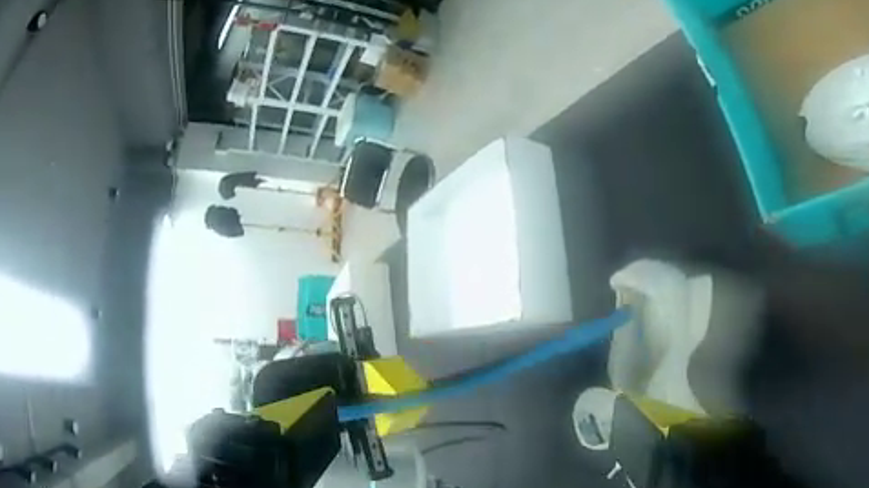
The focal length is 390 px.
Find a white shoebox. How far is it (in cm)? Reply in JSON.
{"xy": [485, 235], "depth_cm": 59.9}
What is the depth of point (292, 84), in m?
3.55
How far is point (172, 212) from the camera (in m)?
3.62
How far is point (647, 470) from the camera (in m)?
0.08
